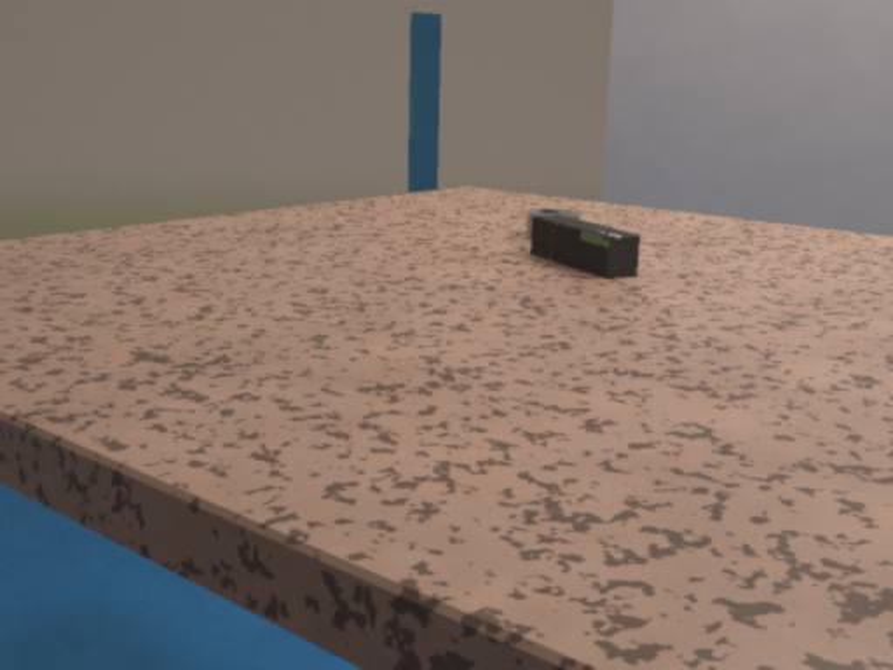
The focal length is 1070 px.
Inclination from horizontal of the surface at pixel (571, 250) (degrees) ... 90 degrees
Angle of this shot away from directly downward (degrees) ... 76 degrees
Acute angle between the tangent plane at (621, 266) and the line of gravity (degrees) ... 0 degrees
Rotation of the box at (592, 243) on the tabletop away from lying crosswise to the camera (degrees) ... 64 degrees
